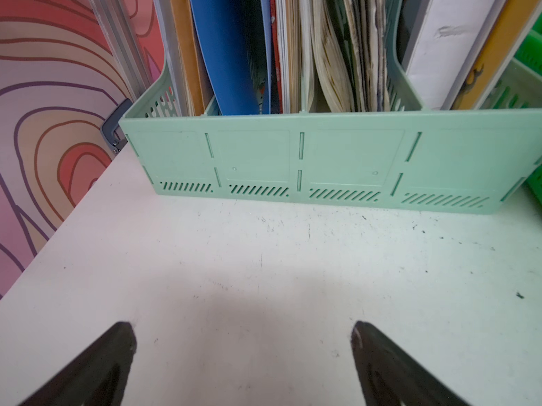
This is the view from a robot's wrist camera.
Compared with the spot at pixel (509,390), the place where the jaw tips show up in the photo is higher.
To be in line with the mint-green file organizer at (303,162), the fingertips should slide 0.054 m right.
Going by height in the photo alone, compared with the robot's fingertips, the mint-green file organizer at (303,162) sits higher.
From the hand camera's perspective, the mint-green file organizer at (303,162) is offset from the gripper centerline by 0.028 m up.
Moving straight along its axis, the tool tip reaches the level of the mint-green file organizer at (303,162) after 0.131 m.
